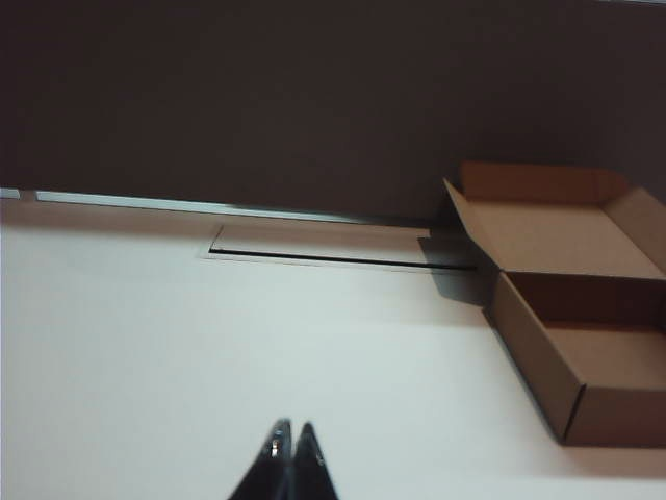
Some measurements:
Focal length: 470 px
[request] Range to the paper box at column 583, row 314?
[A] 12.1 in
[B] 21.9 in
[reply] [B]
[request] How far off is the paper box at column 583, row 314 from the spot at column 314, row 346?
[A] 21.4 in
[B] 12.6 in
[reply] [B]
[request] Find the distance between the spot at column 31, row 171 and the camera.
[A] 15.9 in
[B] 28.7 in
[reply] [B]
